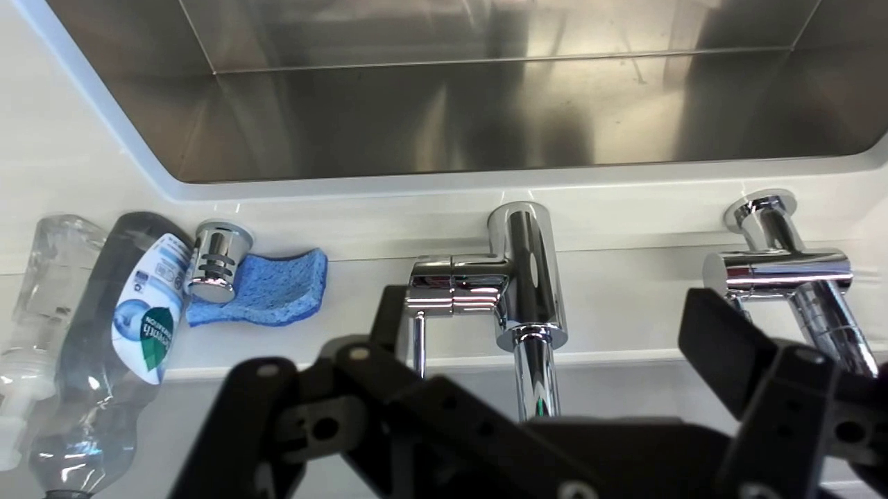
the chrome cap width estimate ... 0.035 metres
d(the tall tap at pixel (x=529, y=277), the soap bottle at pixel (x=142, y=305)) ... 0.282 metres
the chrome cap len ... 0.065 metres
